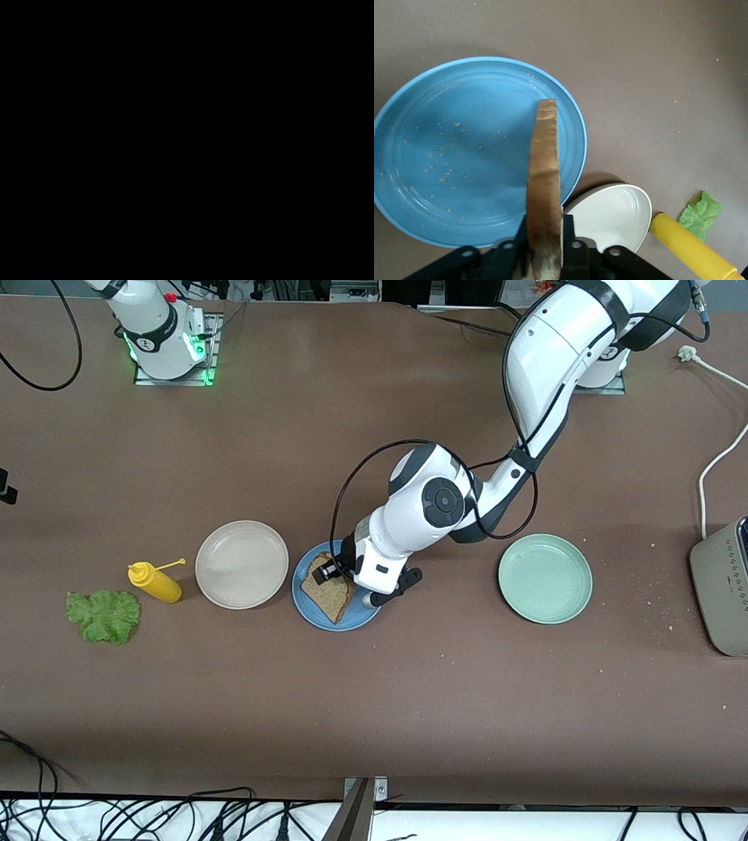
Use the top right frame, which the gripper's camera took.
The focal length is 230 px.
Of the surface at x=739, y=117 and the crumbed plate at x=444, y=157, the shallower in depth is the crumbed plate at x=444, y=157.
Of the surface at x=707, y=85 and the surface at x=733, y=193, the lower depth value goes to the surface at x=707, y=85.
The range from the camera to the surface at x=679, y=110 is 35.3 cm.
Looking at the surface at x=658, y=45 and the surface at x=716, y=56, the camera sits closer to the surface at x=658, y=45.
